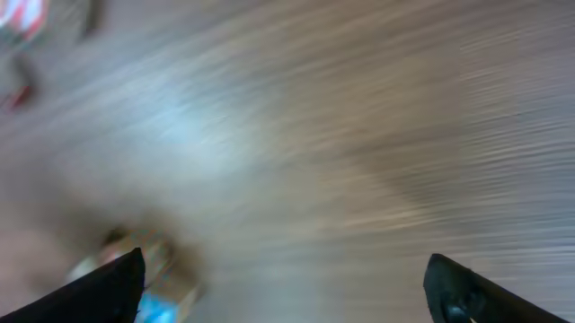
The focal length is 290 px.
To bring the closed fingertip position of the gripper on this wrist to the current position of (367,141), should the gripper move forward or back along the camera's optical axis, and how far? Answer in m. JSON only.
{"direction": "forward", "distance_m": 0.081}

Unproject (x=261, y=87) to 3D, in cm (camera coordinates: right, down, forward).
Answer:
(-1.5, -4.7, 18.7)

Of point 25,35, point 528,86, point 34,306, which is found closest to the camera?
point 34,306

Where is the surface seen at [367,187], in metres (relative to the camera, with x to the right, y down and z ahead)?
(0.051, 0.017, 0.182)

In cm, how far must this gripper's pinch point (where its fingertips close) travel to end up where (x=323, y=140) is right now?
10.4

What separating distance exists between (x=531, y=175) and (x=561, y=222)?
0.030 m

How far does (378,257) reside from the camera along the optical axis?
0.191 metres

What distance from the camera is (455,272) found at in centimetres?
7.9

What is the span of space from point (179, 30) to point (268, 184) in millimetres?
120

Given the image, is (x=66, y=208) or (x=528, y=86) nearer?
(x=528, y=86)

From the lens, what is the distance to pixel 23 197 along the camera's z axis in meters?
0.277

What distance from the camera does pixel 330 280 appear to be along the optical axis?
20.4cm

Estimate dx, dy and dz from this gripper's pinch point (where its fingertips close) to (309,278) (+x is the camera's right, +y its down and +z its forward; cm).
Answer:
(1.8, 5.0, 11.4)

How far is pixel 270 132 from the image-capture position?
192mm

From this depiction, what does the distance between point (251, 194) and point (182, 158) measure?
58mm

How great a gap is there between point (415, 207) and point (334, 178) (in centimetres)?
5.2

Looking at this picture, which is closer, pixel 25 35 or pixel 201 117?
pixel 201 117

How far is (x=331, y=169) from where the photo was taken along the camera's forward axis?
0.611ft

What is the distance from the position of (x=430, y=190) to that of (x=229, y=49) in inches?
6.00

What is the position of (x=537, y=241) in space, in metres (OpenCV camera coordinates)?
(0.142, 0.046, 0.162)

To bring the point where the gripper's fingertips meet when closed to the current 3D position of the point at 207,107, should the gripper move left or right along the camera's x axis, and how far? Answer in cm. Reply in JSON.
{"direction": "left", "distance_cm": 5.3}

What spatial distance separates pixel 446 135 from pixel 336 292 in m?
0.128

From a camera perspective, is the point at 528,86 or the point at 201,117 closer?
the point at 528,86

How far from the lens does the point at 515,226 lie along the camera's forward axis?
0.537 ft

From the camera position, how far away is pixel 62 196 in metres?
0.262

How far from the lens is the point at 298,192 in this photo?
0.196m

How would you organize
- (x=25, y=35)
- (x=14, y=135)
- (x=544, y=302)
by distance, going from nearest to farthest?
(x=544, y=302), (x=25, y=35), (x=14, y=135)
